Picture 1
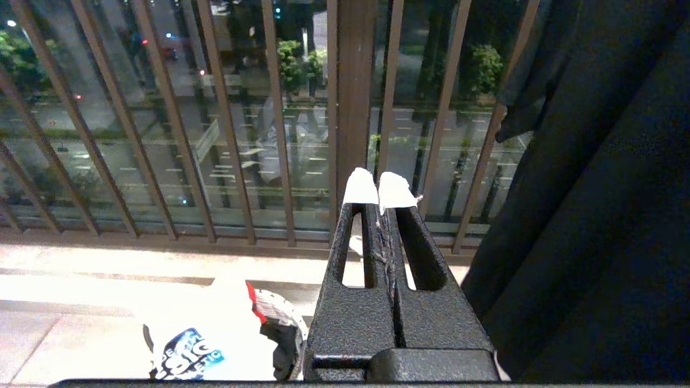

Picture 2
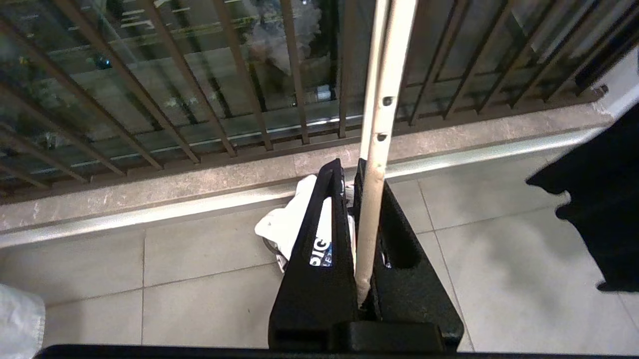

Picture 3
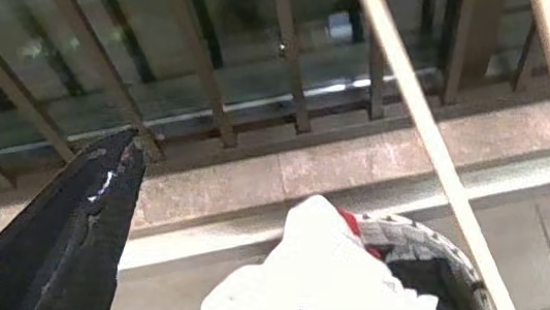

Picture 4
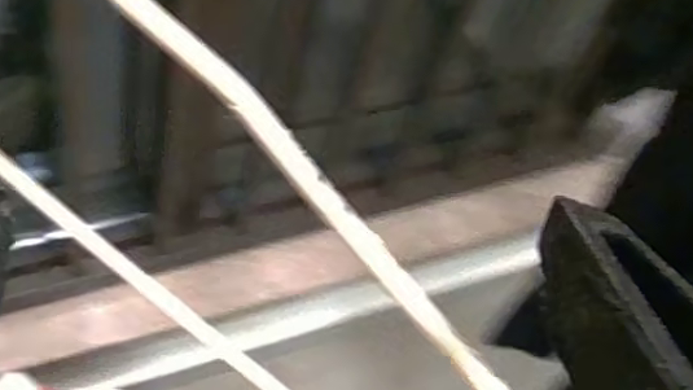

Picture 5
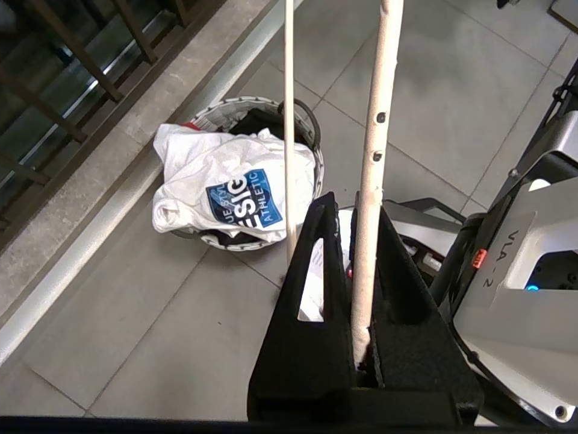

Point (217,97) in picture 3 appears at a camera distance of 1.06 metres.
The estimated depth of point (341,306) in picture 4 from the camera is 1.51 metres.
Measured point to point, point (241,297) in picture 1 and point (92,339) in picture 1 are 0.73 metres apart.
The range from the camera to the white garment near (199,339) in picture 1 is 0.81 metres.
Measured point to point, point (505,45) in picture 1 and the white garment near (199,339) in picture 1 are 0.93 metres apart.
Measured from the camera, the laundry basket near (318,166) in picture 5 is 0.94 metres away.
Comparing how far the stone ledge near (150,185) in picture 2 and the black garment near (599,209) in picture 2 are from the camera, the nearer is the black garment.
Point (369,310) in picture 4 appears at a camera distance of 1.57 metres.
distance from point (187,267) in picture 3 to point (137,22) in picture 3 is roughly 0.65 metres
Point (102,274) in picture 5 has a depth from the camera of 1.21 metres.
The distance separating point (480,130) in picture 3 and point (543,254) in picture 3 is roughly 0.35 metres.
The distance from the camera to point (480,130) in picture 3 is 1.19 metres.
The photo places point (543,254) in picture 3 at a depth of 1.35 metres.
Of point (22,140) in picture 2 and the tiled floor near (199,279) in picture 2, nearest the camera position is point (22,140) in picture 2.
